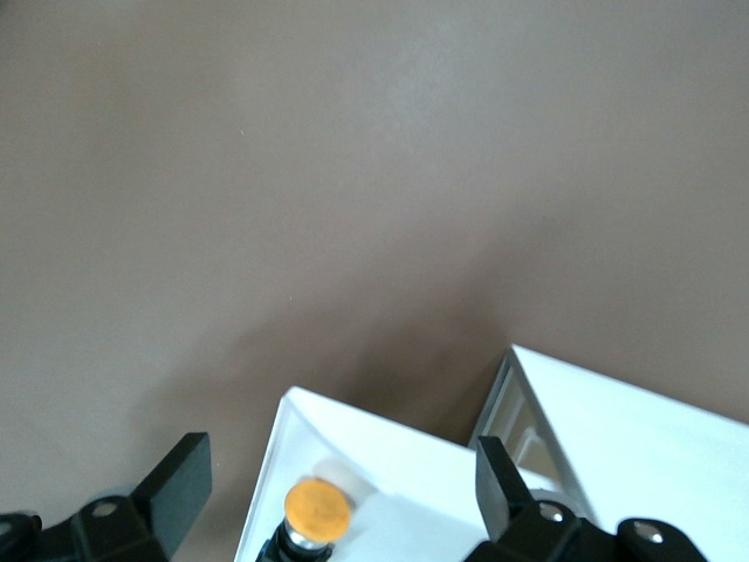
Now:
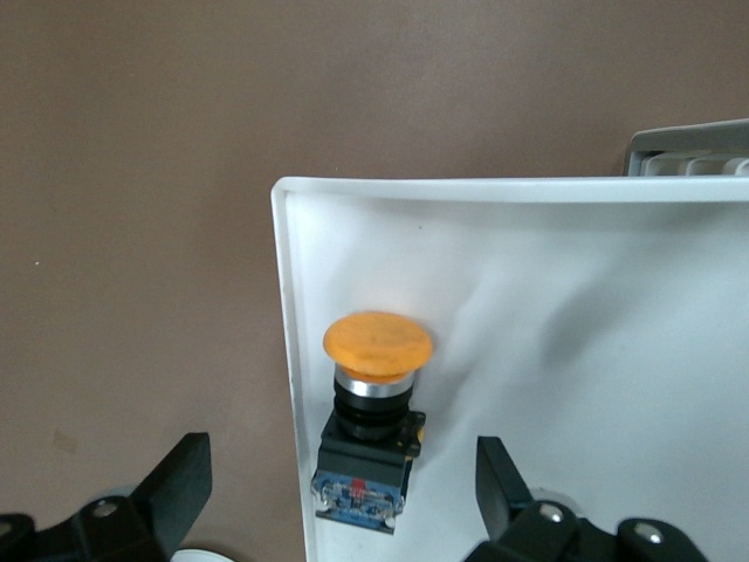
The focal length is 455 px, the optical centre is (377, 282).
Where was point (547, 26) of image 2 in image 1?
[475, 248]
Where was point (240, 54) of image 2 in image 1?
[240, 186]
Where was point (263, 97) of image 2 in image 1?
[249, 224]
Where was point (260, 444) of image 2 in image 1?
hidden
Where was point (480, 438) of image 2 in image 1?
on the gripper
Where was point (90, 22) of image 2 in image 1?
[119, 118]
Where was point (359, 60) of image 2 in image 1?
[334, 224]
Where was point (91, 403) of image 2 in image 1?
[3, 422]
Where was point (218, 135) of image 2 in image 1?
[202, 239]
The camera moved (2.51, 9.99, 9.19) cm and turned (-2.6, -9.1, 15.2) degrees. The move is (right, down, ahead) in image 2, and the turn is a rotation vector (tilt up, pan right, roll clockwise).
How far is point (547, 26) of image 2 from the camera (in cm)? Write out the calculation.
Same point in image 1: (475, 248)
Lens distortion: small
Corrected for the turn = (475, 248) rotated by (2.6, 9.1, -15.2) degrees = (538, 190)
Disparity in y = 190 - 26 = 164 px
Pixels from centre = 190 - 282 = -92 px
Depth = (focal length * move down - pixels from centre * move ahead) / disparity = (455 * 9.99 - (-92) * 9.19) / 164 = (4545.45 - (-845.48)) / 164 = 5390.93 / 164 = 32.9 cm
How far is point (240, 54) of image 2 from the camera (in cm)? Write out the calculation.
Same point in image 1: (240, 186)
Lens distortion: small
Corrected for the turn = (240, 186) rotated by (2.6, 9.1, -15.2) degrees = (292, 197)
Disparity in y = 197 - 54 = 143 px
Pixels from centre = 197 - 282 = -85 px
Depth = (focal length * move down - pixels from centre * move ahead) / disparity = (455 * 9.99 - (-85) * 9.19) / 143 = (4545.45 - (-781.15)) / 143 = 5326.6 / 143 = 37.2 cm
